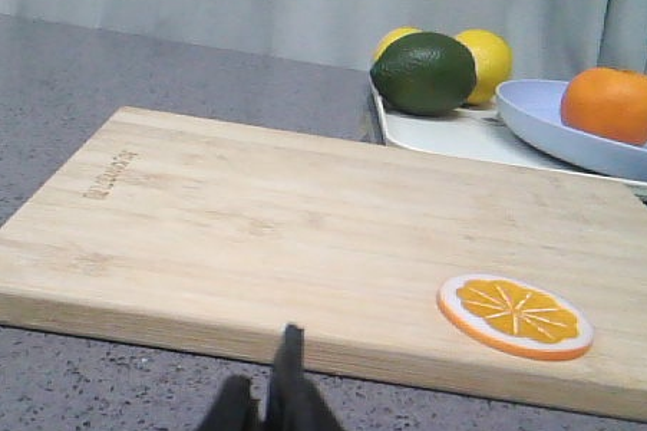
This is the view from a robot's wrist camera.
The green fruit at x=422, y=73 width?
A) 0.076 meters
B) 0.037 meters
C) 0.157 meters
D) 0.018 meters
A
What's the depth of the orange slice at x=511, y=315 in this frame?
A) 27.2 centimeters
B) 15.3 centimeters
A
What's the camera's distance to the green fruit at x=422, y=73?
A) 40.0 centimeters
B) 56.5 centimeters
B
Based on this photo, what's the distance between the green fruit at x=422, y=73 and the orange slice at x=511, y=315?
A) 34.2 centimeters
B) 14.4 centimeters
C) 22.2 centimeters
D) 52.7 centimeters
A
